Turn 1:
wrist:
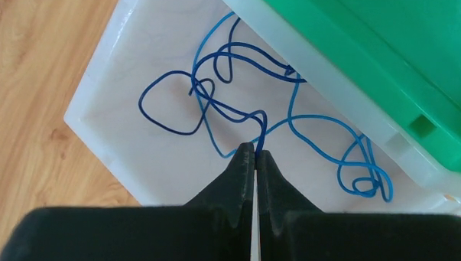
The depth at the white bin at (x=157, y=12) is 6.0 in.
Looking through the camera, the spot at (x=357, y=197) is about 7.9 in away.
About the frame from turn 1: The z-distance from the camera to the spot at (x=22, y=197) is 15.3 in.
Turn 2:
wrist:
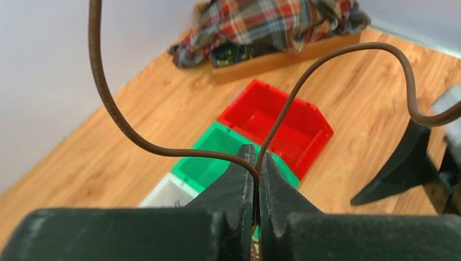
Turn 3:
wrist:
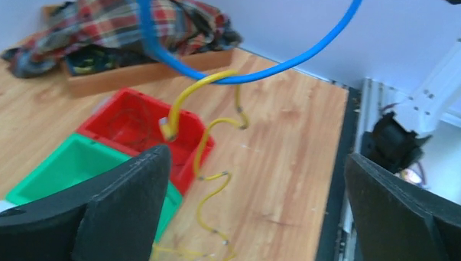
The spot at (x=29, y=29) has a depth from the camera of 28.9 in.
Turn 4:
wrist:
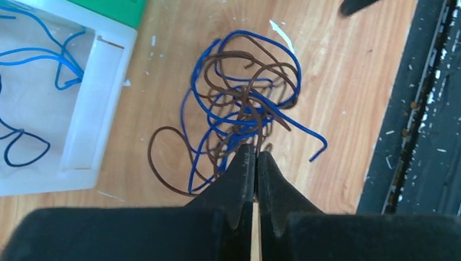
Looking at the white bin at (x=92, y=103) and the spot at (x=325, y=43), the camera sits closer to the white bin at (x=92, y=103).
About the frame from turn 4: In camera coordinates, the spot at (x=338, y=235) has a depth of 1.3 in.
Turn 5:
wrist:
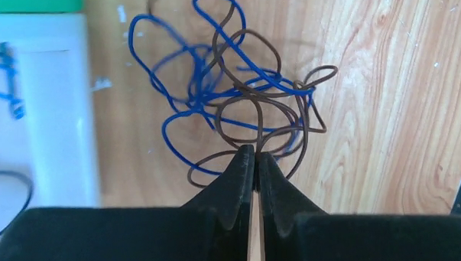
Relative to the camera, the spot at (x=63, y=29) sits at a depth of 5.7 in.
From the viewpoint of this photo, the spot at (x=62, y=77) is 6.0 in away.
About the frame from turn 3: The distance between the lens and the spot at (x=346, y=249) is 20.6 in.
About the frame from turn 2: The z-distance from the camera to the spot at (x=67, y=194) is 26.1 in.
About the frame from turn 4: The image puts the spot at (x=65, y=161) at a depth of 9.2 in.
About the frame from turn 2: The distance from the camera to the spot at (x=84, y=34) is 26.3 in.
